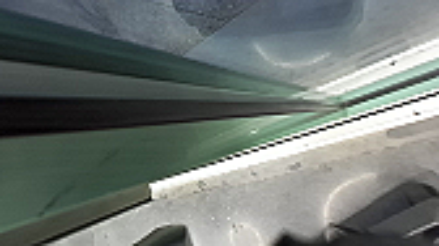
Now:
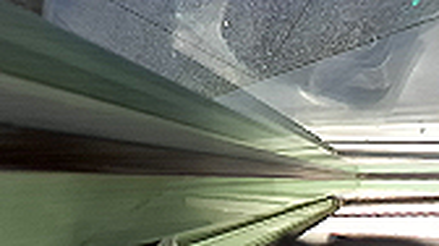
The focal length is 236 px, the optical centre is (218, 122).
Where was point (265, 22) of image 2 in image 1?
out of view
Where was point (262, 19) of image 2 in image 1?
out of view
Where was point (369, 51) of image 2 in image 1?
out of view
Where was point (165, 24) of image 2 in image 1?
out of view
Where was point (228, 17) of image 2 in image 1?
out of view
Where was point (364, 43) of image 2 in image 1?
out of view
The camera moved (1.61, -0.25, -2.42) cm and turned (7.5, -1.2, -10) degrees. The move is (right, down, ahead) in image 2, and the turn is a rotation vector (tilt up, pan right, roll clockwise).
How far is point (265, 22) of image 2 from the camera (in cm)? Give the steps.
Same point in image 1: out of view, so can't triangulate
Depth ≈ 103.1 cm
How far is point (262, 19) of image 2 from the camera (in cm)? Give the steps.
Same point in image 1: out of view, so can't triangulate
Depth ≈ 103.5 cm
